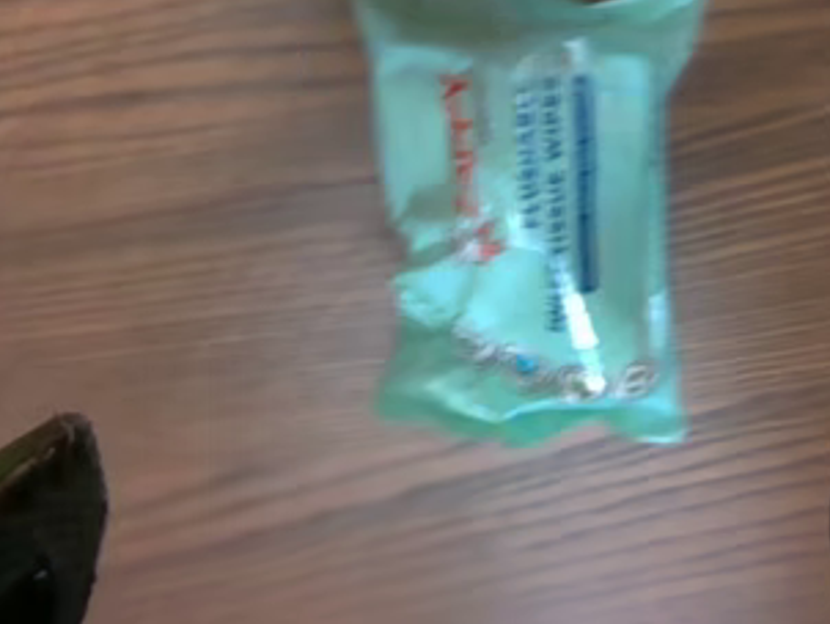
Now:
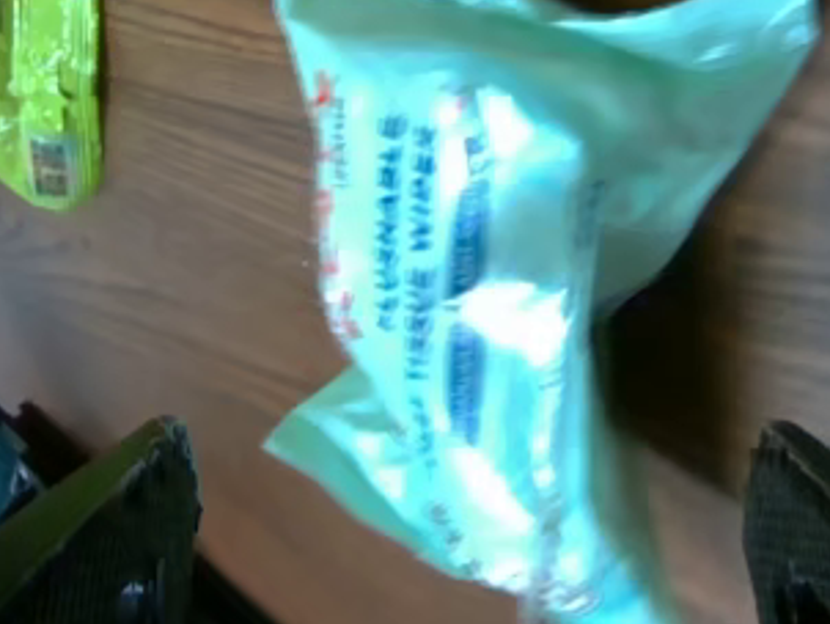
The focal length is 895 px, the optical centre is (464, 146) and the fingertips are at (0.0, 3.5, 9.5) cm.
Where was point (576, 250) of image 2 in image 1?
[650, 124]
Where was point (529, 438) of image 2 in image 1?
[639, 263]
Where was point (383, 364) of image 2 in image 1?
[520, 264]
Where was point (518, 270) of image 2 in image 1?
[620, 149]
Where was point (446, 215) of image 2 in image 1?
[570, 128]
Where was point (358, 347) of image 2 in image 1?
[495, 266]
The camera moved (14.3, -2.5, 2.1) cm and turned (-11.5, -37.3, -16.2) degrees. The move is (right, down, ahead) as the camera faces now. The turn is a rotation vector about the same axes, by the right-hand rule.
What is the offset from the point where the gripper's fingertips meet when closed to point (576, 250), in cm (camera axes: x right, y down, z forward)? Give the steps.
Match in image 1: (650, 124)
Lens distortion: small
Without the rotation = (650, 124) rotated by (11.5, 37.3, 16.2) degrees = (1536, 75)
Shift in x = 1536 − 576 = 960 px
Pixels from centre = 1536 − 464 = 1072 px
Depth = (focal length × move right − pixels from centre × move ahead) / shift = (895 × 14.3 − 1072 × 2.1) / 960 = (12798.5 − 2251.2) / 960 = 10547.3 / 960 = 11.0 cm
Right of the camera = (x − centre x) × depth / focal length = (576 − 464) × 11.0 / 895 = 1.4 cm
Down from the camera = (y − centre y) × depth / focal length = (250 − 146) × 11.0 / 895 = 1.3 cm
From the fingertips = (right, down, depth) − fingertips = (1.4, 1.3, 11.0) − (0.0, 3.5, 9.5) = (1.4, -2.2, 1.5) cm
Between the fingers? no
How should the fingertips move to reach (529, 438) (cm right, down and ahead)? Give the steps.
Match in image 1: (639, 263)
Lens distortion: small
Without the rotation = (639, 263) rotated by (11.5, 37.3, 16.2) degrees = (1411, 262)
Shift in x = 1411 − 529 = 882 px
Pixels from centre = 1411 − 464 = 947 px
Depth = (focal length × move right − pixels from centre × move ahead) / shift = (895 × 14.3 − 947 × 2.1) / 882 = (12798.5 − 1988.7) / 882 = 10809.8 / 882 = 12.3 cm
Right of the camera = (x − centre x) × depth / focal length = (529 − 464) × 12.3 / 895 = 0.9 cm
Down from the camera = (y − centre y) × depth / focal length = (438 − 146) × 12.3 / 895 = 4.0 cm
From the fingertips = (right, down, depth) − fingertips = (0.9, 4.0, 12.3) − (0.0, 3.5, 9.5) = (0.9, 0.5, 2.8) cm
Between the fingers? no
